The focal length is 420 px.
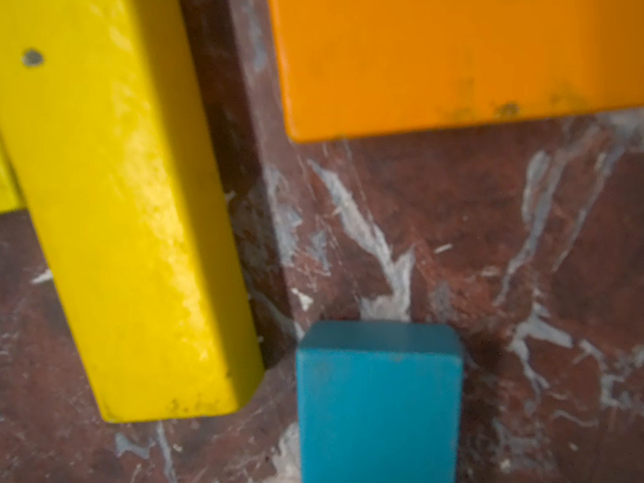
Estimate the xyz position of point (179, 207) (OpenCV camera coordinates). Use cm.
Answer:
(-2.3, -0.5, 7.2)

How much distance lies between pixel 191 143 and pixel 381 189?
0.03 meters

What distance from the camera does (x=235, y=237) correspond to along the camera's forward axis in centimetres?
8.8

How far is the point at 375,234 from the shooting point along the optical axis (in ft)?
0.27

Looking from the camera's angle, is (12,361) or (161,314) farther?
(12,361)

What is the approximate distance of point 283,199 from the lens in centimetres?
8.4

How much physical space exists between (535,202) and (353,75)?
3.9 centimetres

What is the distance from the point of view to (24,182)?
78mm

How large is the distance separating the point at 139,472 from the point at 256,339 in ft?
0.17

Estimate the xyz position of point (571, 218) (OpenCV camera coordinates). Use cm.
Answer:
(4.6, -0.4, 7.2)

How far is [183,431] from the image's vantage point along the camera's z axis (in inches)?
3.99

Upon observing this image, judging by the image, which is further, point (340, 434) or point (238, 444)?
point (238, 444)

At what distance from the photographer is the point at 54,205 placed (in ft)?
0.26

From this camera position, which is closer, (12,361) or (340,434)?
(340,434)

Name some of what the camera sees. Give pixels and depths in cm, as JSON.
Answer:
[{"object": "teal block", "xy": [378, 420], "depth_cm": 7.2}]

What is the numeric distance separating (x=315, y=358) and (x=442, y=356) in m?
0.02

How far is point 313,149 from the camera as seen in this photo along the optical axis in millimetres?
81

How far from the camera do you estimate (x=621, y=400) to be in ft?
0.25
